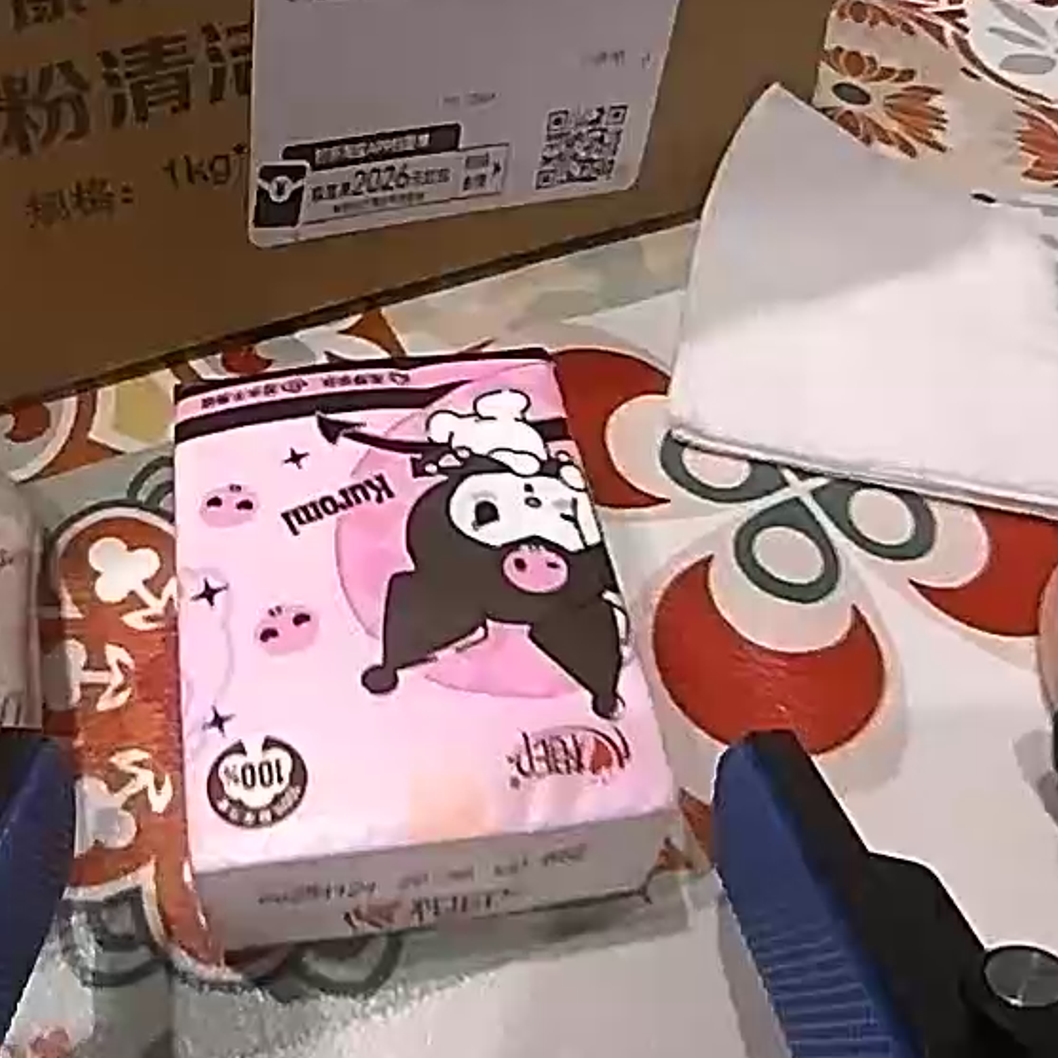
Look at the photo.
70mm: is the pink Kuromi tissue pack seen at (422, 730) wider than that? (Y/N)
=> N
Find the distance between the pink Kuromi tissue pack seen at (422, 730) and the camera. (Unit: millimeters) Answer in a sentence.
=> I'd estimate 117mm.
